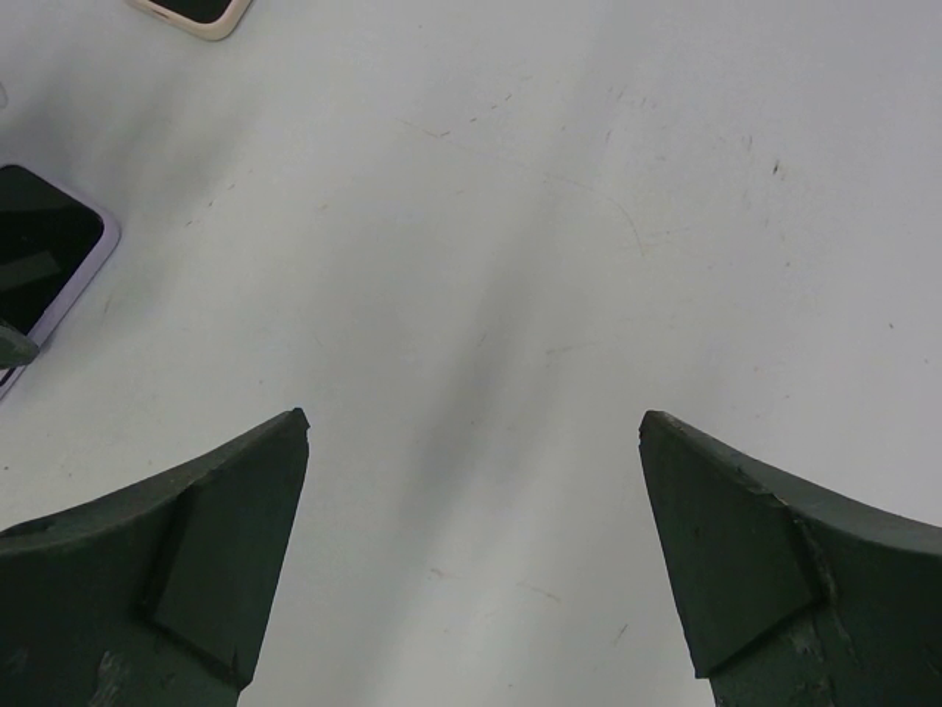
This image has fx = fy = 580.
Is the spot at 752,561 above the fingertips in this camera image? No.
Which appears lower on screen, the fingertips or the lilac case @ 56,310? The fingertips.
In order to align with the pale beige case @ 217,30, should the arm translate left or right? Left.
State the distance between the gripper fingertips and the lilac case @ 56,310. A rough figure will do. 28 cm.
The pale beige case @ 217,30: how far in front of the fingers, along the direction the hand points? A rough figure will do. 28 cm.
